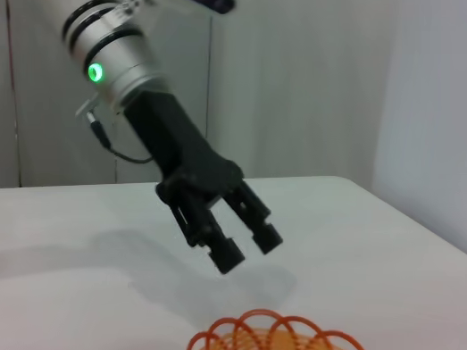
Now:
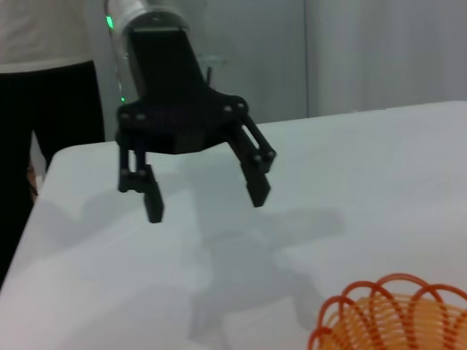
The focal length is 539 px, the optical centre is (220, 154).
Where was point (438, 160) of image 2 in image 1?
[309, 225]
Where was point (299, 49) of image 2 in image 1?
[196, 122]
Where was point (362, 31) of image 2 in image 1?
[253, 110]
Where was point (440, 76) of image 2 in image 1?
[316, 155]
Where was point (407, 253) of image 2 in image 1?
[276, 303]
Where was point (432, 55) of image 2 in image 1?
[310, 136]
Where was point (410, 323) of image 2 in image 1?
out of view
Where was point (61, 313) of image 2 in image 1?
out of view
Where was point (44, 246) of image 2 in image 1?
out of view
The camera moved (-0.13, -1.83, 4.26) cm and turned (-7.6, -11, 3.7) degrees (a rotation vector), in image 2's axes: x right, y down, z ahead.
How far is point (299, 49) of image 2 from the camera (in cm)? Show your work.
In image 1: (196, 122)
Lens distortion: small
Without the rotation = (196, 122) rotated by (7.6, 11, -3.7) degrees = (296, 47)
Shift in x = 296 - 299 = -3 px, too small to triangulate
Depth by eye ~ 168.8 cm
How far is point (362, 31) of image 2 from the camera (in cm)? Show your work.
In image 1: (253, 110)
Lens distortion: small
Without the rotation = (253, 110) rotated by (7.6, 11, -3.7) degrees = (356, 28)
Shift in x = 356 - 362 = -6 px, too small to triangulate
Depth by eye ~ 126.9 cm
